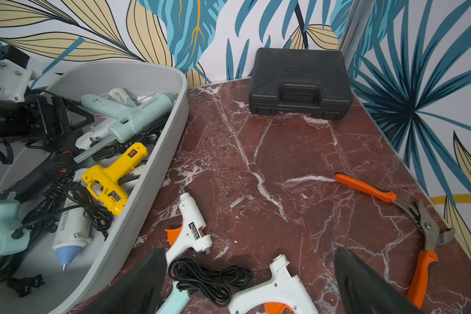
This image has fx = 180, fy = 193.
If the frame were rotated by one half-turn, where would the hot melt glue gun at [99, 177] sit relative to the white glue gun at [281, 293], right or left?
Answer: right
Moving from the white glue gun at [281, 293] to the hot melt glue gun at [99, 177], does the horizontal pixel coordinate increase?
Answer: no
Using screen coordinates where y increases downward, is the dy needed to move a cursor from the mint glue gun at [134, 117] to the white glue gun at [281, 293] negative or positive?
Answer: positive
